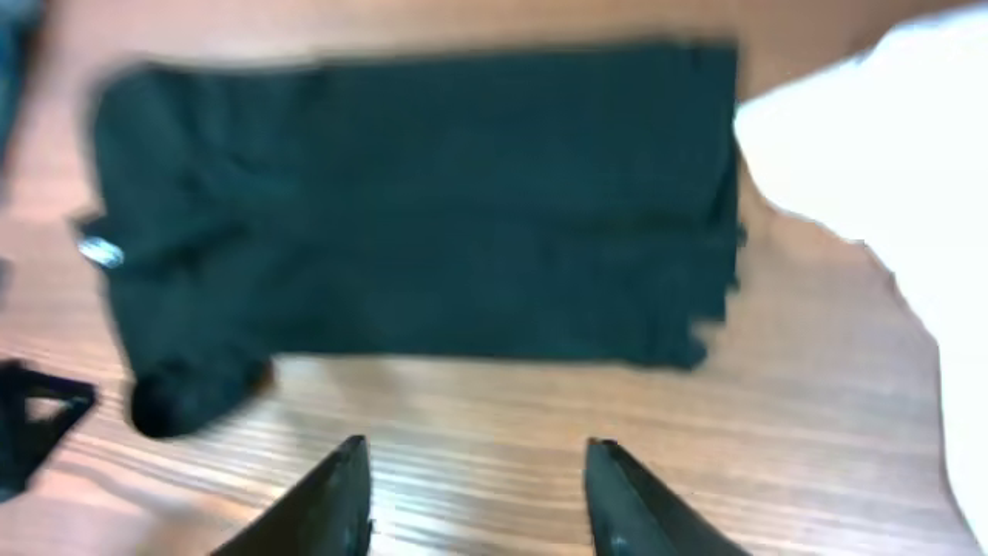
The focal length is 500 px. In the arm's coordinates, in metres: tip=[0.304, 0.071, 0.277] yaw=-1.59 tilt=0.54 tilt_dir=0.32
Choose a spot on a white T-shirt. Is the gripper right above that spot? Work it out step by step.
White T-shirt: pixel (865, 155)
Spot straight below the gripper: (566, 351)
Gap right in the image ~ 0.198 m
Gap up in the image ~ 0.133 m
Image right, in the arm's axes = (cos(yaw), sin(yaw)) = (cos(-1.59), sin(-1.59)) = (-0.019, -1.000)
Image up, in the arm's axes = (-sin(yaw), cos(yaw)) = (1.000, -0.019)
Move = gap right * image right + gap up * image up = 0.198 * (-0.019, -1.000) + 0.133 * (1.000, -0.019) = (0.129, -0.201) m
Goal = tip + move = (0.304, 0.071) + (0.129, -0.201) = (0.433, -0.130) m
Length of the move = sqrt(0.129**2 + (-0.201)**2) = 0.239 m
Lined up (within 0.02 m)? 0.239 >= 0.02, so no
